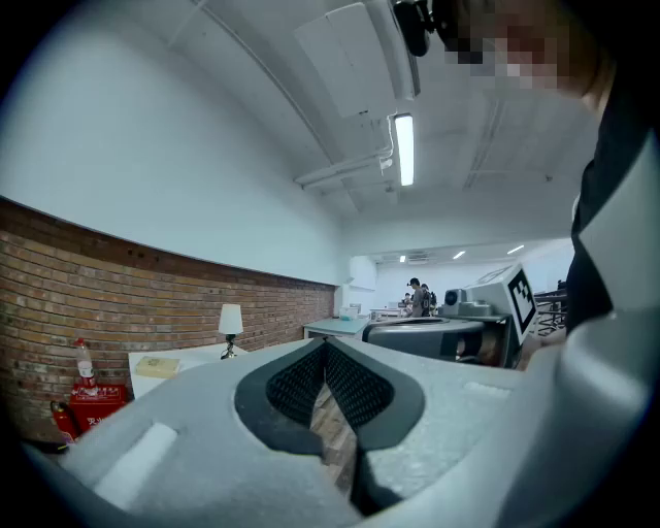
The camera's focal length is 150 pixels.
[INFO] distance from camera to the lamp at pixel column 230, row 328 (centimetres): 81.5
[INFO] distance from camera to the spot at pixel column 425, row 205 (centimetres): 290.3
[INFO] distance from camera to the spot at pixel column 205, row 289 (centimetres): 103.8
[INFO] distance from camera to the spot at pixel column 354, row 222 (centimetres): 350.5
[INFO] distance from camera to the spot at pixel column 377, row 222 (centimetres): 327.9
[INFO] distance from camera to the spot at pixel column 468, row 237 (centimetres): 245.5
